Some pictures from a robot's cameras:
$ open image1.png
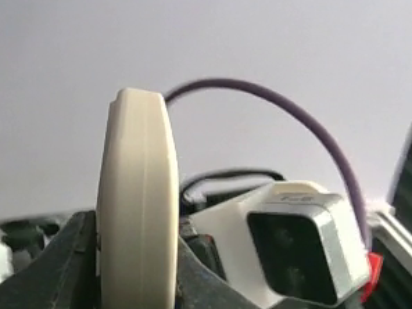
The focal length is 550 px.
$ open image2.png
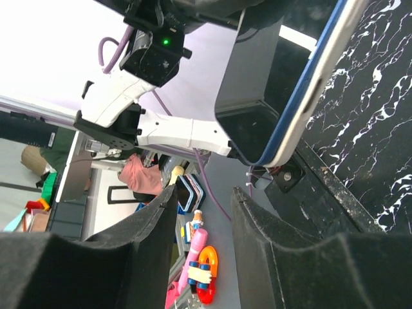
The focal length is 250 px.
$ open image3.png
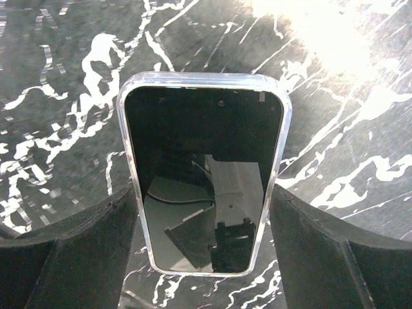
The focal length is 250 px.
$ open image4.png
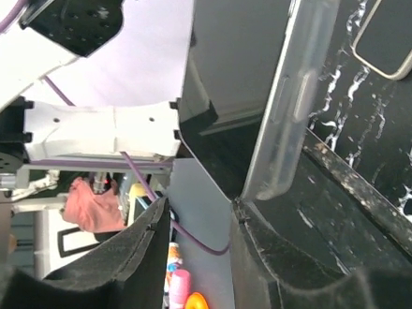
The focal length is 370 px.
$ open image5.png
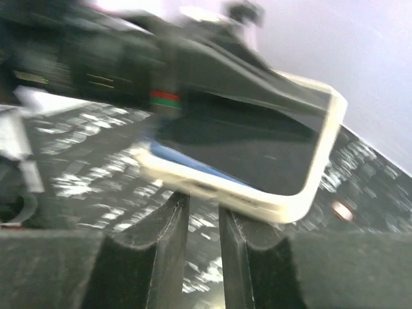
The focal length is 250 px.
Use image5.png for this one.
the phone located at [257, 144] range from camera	5in.
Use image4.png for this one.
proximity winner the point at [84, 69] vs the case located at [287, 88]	The case located at [287, 88].
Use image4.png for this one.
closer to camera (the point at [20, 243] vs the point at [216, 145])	The point at [216, 145].
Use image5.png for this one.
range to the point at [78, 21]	6in.
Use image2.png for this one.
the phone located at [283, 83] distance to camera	5in.
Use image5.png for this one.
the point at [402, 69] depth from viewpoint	22in.
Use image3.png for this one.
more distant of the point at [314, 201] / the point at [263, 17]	The point at [314, 201].
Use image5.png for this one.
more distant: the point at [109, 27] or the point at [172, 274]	The point at [109, 27].
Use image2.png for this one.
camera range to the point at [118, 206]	107in.
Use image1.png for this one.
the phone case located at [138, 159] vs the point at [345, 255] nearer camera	The phone case located at [138, 159].
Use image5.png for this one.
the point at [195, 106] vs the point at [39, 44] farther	The point at [39, 44].
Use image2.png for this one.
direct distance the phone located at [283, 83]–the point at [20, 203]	125in.
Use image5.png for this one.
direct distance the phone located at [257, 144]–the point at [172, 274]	3in.
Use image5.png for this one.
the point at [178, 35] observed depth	5in.
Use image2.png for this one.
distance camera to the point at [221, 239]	29in.
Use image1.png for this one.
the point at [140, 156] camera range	4in.
